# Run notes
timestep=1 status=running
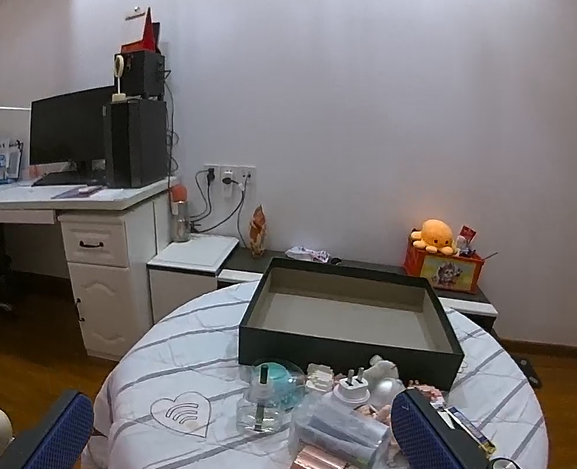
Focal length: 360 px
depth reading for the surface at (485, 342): 0.51 m
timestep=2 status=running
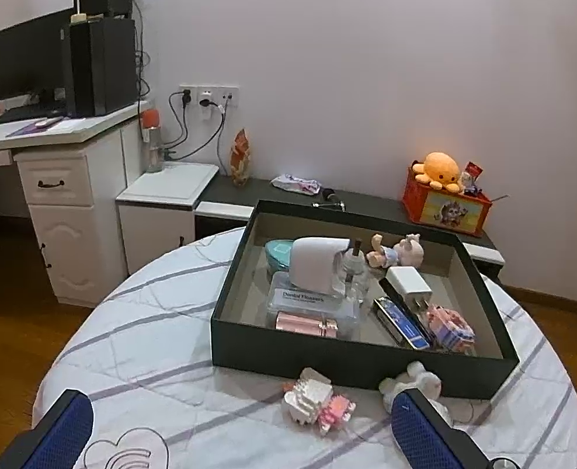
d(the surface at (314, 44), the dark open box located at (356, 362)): 1.30 m
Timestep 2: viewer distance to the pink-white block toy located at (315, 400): 0.25 m
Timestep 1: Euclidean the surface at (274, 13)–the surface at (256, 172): 0.76 m
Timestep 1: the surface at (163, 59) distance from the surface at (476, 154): 1.48 m
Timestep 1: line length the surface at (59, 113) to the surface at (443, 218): 1.92 m
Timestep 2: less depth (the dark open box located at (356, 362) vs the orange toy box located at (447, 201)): the dark open box
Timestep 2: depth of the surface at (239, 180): 1.44 m
